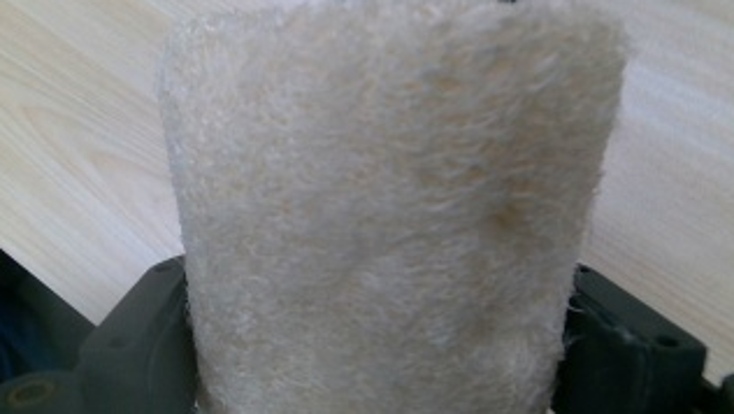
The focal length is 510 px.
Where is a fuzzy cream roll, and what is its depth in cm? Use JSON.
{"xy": [386, 257], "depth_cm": 5.8}
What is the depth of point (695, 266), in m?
0.16
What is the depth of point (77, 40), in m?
0.22
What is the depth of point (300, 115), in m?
0.05
